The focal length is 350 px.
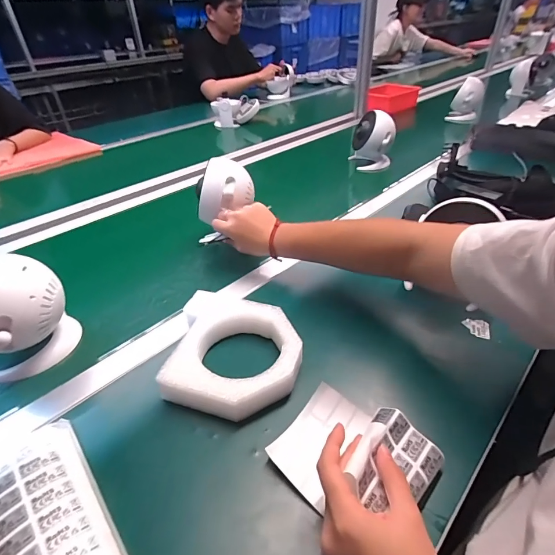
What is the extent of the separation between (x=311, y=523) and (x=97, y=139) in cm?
193.2

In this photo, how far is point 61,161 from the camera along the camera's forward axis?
1.132 meters

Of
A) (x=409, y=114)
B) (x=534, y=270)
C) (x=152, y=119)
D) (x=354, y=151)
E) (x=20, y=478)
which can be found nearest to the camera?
(x=534, y=270)

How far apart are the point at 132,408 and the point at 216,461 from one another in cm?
12.3

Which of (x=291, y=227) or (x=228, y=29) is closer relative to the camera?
(x=291, y=227)

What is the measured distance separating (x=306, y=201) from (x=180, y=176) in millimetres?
389

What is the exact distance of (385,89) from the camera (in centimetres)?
149.1

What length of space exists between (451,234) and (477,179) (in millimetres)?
439

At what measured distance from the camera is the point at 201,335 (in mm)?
424

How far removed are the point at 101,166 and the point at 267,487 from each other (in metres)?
1.205

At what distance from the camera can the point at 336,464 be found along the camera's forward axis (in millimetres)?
269

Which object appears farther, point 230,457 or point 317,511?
point 230,457

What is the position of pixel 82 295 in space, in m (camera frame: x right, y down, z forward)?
(-0.387, 0.036, 0.696)

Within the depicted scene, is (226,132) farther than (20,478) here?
Yes

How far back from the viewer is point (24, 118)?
131.4cm

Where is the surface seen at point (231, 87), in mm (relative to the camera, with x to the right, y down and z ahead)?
(-229, -957, 1761)

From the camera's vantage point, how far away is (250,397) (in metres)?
0.358

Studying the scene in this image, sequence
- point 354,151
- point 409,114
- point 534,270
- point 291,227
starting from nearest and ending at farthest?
point 534,270
point 291,227
point 354,151
point 409,114

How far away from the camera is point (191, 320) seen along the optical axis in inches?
17.79

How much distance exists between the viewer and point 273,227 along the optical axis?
0.541m

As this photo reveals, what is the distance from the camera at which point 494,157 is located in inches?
37.89

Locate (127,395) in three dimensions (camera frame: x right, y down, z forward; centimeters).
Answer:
(-17.5, 13.8, 40.9)

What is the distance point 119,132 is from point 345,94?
1241 millimetres
